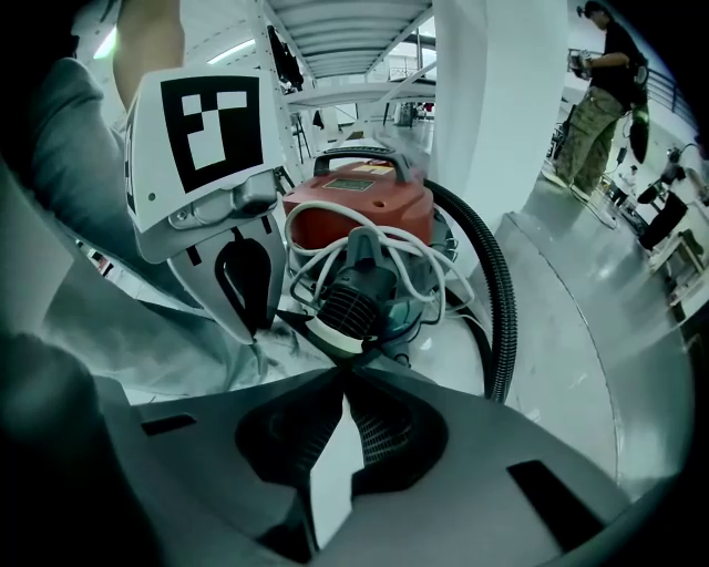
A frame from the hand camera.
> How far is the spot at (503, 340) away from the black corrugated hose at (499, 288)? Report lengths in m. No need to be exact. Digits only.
0.08
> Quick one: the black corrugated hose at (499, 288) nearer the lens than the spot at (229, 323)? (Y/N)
N.
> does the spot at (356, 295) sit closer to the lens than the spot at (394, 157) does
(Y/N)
Y.
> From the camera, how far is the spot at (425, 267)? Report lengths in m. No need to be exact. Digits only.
0.22
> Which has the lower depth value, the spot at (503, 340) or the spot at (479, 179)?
spot at (503, 340)
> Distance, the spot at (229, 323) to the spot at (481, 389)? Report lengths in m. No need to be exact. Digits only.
0.60
